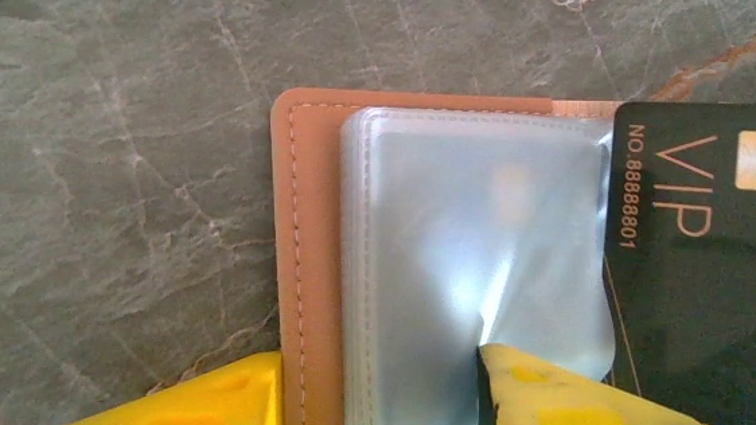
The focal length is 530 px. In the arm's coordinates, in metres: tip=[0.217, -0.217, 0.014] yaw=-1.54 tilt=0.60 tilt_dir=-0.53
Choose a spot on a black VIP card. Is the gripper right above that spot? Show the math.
Black VIP card: at (710, 249)
Where the gripper would land: (387, 378)
Error right in the image ≈ 0.059 m
Error up in the image ≈ 0.021 m
Image right, in the arm's axes = (cos(yaw), sin(yaw)) = (cos(-1.54), sin(-1.54)) = (0.031, -1.000)
Image up, in the arm's axes = (-sin(yaw), cos(yaw)) = (1.000, 0.031)
Move = error right · image right + error up · image up = 0.059 · (0.031, -1.000) + 0.021 · (1.000, 0.031) = (0.023, -0.058) m
Target = tip + move = (0.217, -0.217) + (0.023, -0.058) = (0.240, -0.275) m
Distance to move = √(0.023² + (-0.058)²) = 0.062 m
Lined up (within 0.02 m)? 0.062 ≥ 0.02, so no
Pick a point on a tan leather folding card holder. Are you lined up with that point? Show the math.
Tan leather folding card holder: at (310, 303)
Where the gripper would land: (387, 378)
Error right in the image ≈ -0.013 m
Error up in the image ≈ 0.013 m
Image right, in the arm's axes = (cos(yaw), sin(yaw)) = (cos(-1.54), sin(-1.54)) = (0.031, -1.000)
Image up, in the arm's axes = (-sin(yaw), cos(yaw)) = (1.000, 0.031)
Move = error right · image right + error up · image up = -0.013 · (0.031, -1.000) + 0.013 · (1.000, 0.031) = (0.013, 0.013) m
Target = tip + move = (0.217, -0.217) + (0.013, 0.013) = (0.230, -0.204) m
Distance to move = √(0.013² + 0.013²) = 0.018 m
Lined up (within 0.02 m)? 0.018 < 0.02, so yes
